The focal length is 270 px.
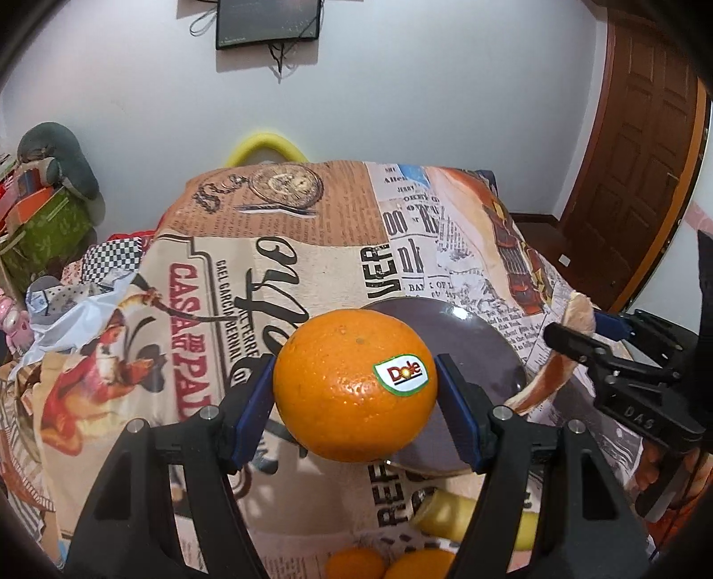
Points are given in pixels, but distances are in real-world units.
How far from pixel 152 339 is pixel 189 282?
0.090 metres

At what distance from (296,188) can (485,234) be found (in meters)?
0.315

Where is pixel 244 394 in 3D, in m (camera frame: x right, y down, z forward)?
(-0.038, 0.036, 0.081)

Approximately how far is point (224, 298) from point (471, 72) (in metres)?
1.421

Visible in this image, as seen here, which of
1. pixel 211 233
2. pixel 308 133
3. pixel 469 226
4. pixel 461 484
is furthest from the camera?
pixel 308 133

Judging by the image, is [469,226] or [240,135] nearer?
[469,226]

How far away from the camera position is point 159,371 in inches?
7.55

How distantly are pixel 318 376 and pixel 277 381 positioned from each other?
0.019 metres

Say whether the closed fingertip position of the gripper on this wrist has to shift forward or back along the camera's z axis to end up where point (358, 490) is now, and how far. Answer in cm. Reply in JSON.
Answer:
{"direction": "forward", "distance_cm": 3.0}

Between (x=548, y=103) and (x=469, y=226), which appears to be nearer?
(x=469, y=226)

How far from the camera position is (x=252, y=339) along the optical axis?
0.797 feet

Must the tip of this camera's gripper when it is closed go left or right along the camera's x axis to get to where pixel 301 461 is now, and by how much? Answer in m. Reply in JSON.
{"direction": "left", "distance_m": 0.042}

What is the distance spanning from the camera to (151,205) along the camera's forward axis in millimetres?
996

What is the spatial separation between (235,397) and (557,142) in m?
2.122

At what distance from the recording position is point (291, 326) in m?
0.271

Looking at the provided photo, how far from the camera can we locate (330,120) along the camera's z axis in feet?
3.321

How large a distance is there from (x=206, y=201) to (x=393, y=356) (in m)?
0.388

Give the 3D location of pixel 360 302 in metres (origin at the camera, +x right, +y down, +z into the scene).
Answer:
(0.004, 0.018, 0.311)

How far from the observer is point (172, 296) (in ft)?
0.849

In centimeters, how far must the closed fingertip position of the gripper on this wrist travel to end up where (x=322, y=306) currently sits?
17.3

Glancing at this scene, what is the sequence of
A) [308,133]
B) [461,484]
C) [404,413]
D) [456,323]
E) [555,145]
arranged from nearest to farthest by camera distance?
[404,413] < [461,484] < [456,323] < [308,133] < [555,145]

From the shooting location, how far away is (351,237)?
1.272ft

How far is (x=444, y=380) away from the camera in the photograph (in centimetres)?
9.4

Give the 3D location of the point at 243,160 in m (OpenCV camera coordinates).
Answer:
(-0.480, -0.536, 1.000)

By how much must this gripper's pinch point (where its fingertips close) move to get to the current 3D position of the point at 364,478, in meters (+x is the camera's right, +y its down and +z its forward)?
(0.005, 0.108, 0.037)

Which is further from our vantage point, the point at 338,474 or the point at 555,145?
the point at 555,145

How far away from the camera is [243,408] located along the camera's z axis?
75 millimetres
